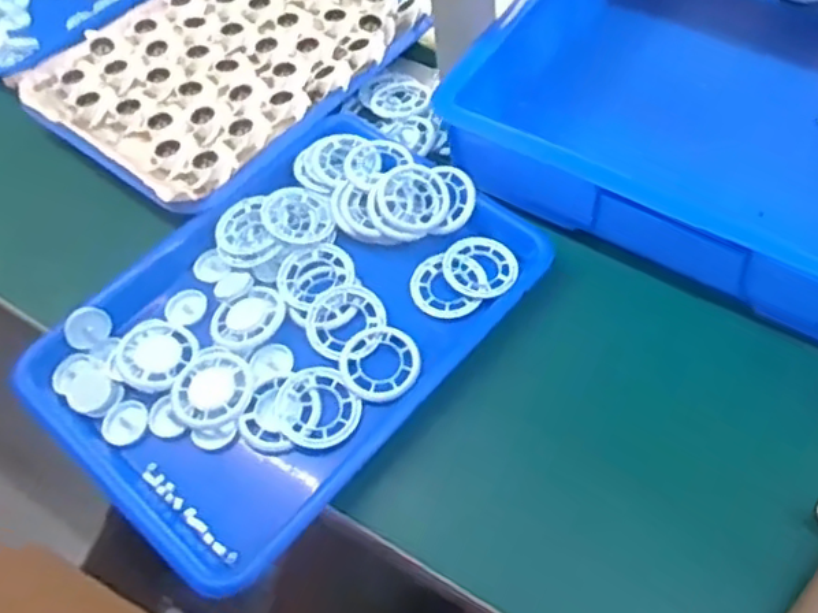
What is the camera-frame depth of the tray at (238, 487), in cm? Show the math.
Edge pixels: (164, 564), (517, 214)
True size across the view ≈ 36.9 cm
Apparent size = √((517 - 164)² + (564 - 214)²) = 497 px
Focal length ≈ 800 px
Depth = focal length · true size / apparent size = 800 · 36.9 / 497 = 59.4 cm
